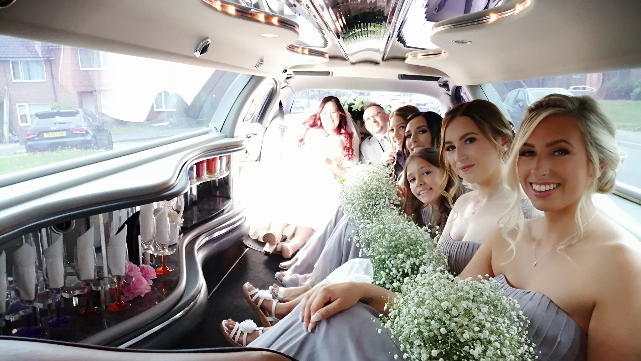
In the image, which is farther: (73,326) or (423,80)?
(423,80)

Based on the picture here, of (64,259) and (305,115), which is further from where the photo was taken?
(305,115)

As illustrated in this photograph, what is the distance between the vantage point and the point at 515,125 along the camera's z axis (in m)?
3.78

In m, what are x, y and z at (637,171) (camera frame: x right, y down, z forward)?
(1.80, -0.05, 2.42)

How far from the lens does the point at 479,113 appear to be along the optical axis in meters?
2.42

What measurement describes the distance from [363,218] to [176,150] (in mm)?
1816

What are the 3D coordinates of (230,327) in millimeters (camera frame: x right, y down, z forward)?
(-563, 921, 2682)

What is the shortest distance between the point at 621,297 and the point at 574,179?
0.43 meters

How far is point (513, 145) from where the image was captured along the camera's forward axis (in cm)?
184

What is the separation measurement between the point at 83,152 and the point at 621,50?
10.4ft

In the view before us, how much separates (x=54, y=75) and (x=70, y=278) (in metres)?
1.20

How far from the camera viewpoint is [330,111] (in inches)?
225

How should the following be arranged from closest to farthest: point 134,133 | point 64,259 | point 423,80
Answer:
point 64,259 < point 134,133 < point 423,80

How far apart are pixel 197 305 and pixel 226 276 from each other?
3.06 ft

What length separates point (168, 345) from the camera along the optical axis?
2.76 meters

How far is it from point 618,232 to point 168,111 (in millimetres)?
3730

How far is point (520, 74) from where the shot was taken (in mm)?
2691

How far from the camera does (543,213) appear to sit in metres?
2.13

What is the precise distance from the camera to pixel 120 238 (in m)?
2.62

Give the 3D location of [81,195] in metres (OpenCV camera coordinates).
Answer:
(-1.24, 0.08, 2.21)

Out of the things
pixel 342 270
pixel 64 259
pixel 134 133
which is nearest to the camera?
pixel 64 259

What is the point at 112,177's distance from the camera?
2.77 metres
